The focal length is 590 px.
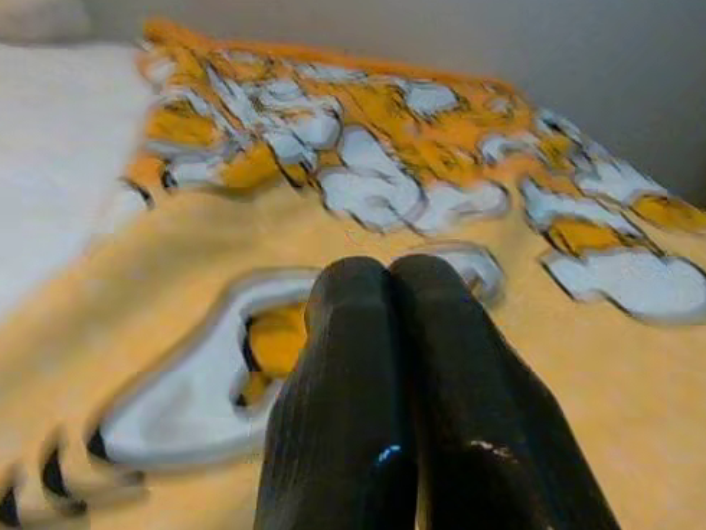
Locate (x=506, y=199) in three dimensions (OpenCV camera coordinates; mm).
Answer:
(140, -59, 536)

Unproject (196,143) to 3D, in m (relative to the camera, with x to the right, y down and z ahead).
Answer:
(-0.149, -0.115, 0.551)

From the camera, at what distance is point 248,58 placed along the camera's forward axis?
1.087 meters

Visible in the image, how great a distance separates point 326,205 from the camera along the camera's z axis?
0.512 m

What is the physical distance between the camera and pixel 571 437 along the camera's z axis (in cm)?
7.2

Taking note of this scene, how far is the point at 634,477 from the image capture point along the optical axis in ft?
0.891

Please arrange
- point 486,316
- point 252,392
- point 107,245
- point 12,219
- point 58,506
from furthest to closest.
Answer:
point 12,219 > point 107,245 > point 252,392 > point 58,506 > point 486,316

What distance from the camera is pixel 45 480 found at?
197mm

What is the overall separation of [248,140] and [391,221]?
0.202m

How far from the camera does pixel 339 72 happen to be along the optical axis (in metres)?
1.105

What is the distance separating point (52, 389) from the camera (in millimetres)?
230

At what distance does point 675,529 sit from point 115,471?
0.227 m

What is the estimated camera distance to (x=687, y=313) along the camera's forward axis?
0.411m

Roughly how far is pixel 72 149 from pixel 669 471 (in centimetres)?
58.6

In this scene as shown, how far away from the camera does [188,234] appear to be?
14.09 inches

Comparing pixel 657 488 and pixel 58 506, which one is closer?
pixel 58 506

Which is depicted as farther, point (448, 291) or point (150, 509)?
point (150, 509)

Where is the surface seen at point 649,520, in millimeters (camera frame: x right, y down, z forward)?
(126, 109, 252)

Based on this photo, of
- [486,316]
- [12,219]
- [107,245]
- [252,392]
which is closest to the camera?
[486,316]

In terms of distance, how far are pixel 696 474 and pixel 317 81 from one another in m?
0.863

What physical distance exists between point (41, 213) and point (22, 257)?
77 mm

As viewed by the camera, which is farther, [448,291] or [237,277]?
[237,277]

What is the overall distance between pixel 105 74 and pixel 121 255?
0.706 meters
